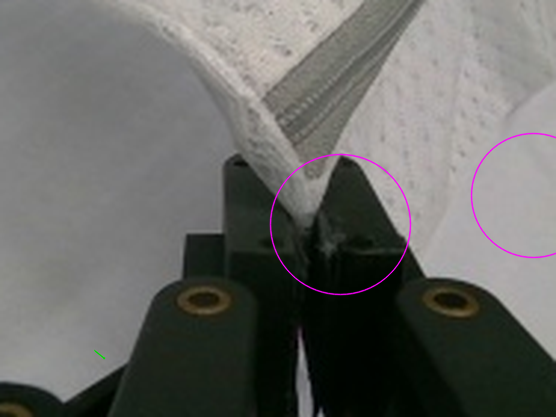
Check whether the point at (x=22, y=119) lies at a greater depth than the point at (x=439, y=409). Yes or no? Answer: yes
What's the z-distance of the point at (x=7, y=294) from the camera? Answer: 0.115 m
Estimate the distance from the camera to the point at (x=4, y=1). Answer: 0.129 m
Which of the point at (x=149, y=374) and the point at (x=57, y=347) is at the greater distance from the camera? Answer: the point at (x=57, y=347)
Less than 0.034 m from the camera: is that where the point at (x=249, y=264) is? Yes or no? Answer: no
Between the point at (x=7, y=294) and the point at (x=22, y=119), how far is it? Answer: 0.035 m
